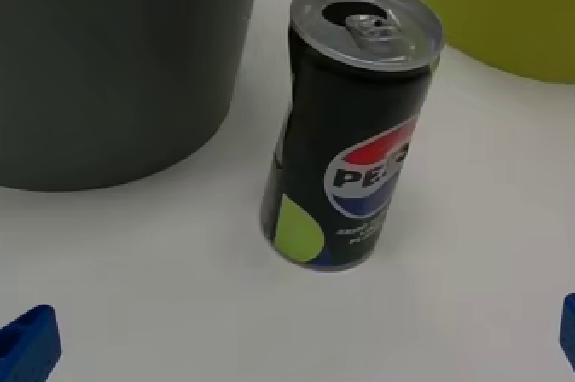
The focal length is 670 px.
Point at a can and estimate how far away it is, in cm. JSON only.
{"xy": [360, 72], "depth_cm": 20.7}
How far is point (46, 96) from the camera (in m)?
0.243
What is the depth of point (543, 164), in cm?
34.3
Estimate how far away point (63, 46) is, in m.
0.229
